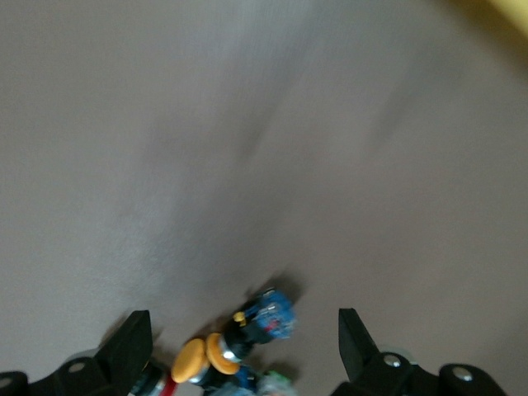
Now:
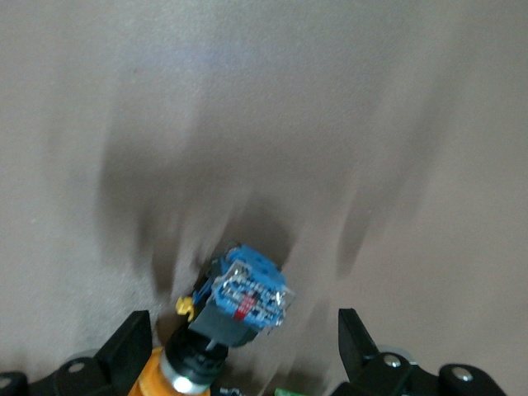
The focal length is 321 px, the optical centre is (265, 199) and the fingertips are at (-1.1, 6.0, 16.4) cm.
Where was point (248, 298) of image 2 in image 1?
[274, 321]
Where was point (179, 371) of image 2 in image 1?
[230, 348]
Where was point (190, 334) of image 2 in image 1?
[239, 332]
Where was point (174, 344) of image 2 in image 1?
[228, 335]
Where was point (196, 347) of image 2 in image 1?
[240, 339]
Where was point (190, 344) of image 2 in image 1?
[237, 337]
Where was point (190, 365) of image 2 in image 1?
[236, 347]
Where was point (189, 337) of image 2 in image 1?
[237, 334]
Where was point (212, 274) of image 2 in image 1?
[257, 304]
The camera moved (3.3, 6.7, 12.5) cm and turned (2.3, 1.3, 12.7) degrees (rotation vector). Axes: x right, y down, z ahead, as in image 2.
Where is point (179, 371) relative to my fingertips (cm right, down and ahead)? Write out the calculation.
Same point in image 1: (230, 348)
Lens distortion: small
With the camera's turn undone = (230, 348) rotated by (-2.3, -1.3, -12.7) degrees = (258, 369)
Disparity in x = 258 − 179 = 79 px
Pixels from centre = 258 − 265 = -7 px
Depth = (focal length × move right − pixels from centre × move ahead) / disparity = (321 × 3.3 − (-7) × 12.5) / 79 = (1059.3 − (-87.5)) / 79 = 1146.8 / 79 = 14.5 cm
Right of the camera = (x − centre x) × depth / focal length = (179 − 265) × 14.5 / 321 = -3.9 cm
Down from the camera = (y − centre y) × depth / focal length = (371 − 199) × 14.5 / 321 = 7.8 cm
Offset = (right, down, depth) − fingertips = (-3.9, 7.8, 14.5) − (-1.1, 6.0, 16.4) = (-2.8, 1.8, -1.9) cm
If I closed now, would that point be between the fingertips? maybe
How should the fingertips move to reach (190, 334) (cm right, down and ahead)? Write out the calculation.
Same point in image 1: (239, 332)
Lens distortion: small
With the camera's turn undone = (239, 332) rotated by (-2.3, -1.3, -12.7) degrees = (263, 351)
Disparity in x = 263 − 190 = 73 px
Pixels from centre = 263 − 265 = -2 px
Depth = (focal length × move right − pixels from centre × move ahead) / disparity = (321 × 3.3 − (-2) × 12.5) / 73 = (1059.3 − (-25)) / 73 = 1084.3 / 73 = 14.9 cm
Right of the camera = (x − centre x) × depth / focal length = (190 − 265) × 14.9 / 321 = -3.5 cm
Down from the camera = (y − centre y) × depth / focal length = (334 − 199) × 14.9 / 321 = 6.3 cm
Offset = (right, down, depth) − fingertips = (-3.5, 6.3, 14.9) − (-1.1, 6.0, 16.4) = (-2.4, 0.3, -1.5) cm
If I closed now, would that point be between the fingertips? maybe
